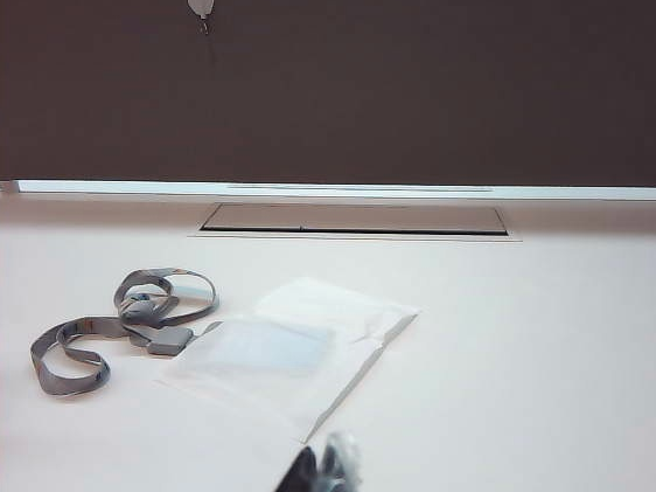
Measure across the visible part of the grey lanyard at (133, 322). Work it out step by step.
Real size ≈ 16.1 cm
Edges: (34, 365), (214, 287)
Size in the image = √((214 - 34)² + (365 - 287)²) = 196 px
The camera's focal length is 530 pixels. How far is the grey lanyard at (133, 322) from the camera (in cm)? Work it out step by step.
Distance from the camera = focal length · real size / size in the image = 530 · 16.1 / 196 = 43.5 cm
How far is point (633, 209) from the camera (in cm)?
72.1
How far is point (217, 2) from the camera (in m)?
0.648
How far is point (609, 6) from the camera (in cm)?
63.6
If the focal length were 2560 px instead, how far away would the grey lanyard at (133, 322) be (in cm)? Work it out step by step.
Distance from the camera = focal length · real size / size in the image = 2560 · 16.1 / 196 = 210.3 cm
